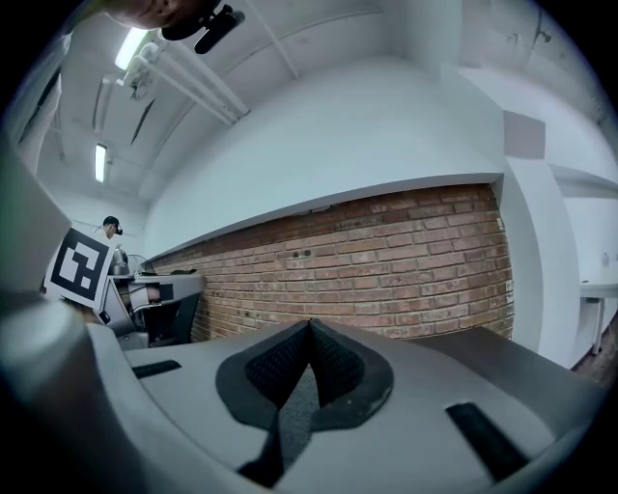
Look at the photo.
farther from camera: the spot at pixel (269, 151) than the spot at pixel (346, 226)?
yes
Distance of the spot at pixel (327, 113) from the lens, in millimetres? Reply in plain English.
743 mm.
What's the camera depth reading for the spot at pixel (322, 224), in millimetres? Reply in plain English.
The spot at pixel (322, 224) sits about 777 mm away.
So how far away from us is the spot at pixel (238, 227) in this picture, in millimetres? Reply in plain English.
Its depth is about 930 mm.
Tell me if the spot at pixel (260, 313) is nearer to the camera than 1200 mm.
yes
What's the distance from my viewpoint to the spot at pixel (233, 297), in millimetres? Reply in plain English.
Looks like 952 mm.
